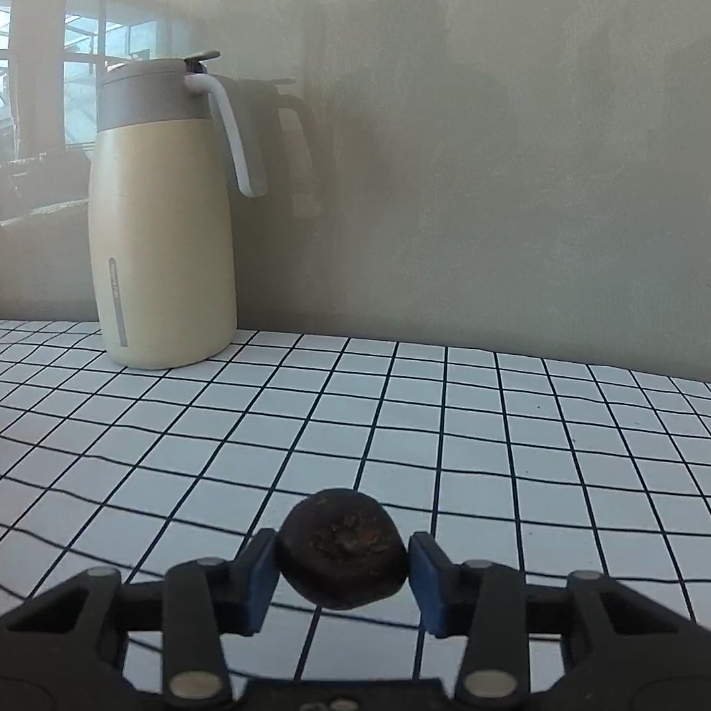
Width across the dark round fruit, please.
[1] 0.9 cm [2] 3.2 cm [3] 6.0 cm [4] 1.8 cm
2
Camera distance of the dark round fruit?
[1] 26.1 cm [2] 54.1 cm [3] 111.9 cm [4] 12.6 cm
4
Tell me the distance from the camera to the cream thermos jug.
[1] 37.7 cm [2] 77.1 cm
1
